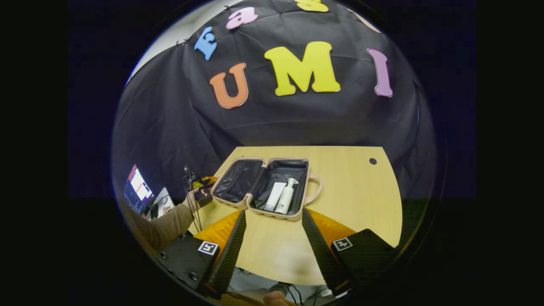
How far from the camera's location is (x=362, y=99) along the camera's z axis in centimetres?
54.3

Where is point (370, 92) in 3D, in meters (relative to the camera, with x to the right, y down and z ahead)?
(0.523, -0.435, 0.496)

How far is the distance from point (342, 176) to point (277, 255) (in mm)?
481

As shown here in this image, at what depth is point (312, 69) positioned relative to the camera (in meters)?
0.53

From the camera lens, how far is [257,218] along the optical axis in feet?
1.78

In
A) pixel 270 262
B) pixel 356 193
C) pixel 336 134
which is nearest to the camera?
pixel 270 262

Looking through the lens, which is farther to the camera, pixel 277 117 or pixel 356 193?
pixel 277 117

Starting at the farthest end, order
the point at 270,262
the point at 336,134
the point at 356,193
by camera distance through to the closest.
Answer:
1. the point at 336,134
2. the point at 356,193
3. the point at 270,262

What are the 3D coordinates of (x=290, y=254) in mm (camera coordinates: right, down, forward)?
(70, 350, 388)

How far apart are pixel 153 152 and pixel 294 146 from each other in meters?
1.11

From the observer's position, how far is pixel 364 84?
480mm

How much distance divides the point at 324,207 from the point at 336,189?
11.1cm

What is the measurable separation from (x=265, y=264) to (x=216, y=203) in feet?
1.35

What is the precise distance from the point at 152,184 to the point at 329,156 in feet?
4.55

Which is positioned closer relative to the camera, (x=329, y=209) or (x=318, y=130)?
(x=329, y=209)

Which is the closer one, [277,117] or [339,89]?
[339,89]

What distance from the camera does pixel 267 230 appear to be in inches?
19.24

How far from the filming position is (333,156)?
717mm

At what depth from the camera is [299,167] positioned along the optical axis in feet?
2.19

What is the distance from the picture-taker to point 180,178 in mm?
1049

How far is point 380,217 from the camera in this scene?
1.241ft

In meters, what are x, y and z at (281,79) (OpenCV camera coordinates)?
(0.059, -0.529, 0.623)

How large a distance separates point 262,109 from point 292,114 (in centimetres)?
18.1
